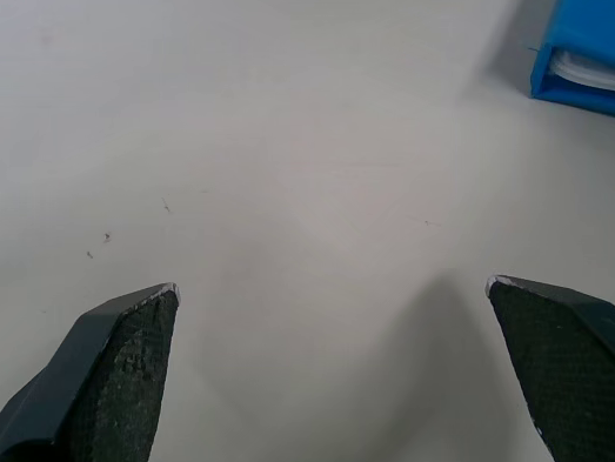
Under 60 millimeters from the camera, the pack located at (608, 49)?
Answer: No.
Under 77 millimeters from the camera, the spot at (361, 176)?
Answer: No.
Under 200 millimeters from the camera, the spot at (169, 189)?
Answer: Yes.
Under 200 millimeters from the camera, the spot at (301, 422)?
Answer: Yes.
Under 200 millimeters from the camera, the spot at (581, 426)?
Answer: Yes.
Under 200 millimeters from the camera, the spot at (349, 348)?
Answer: Yes.
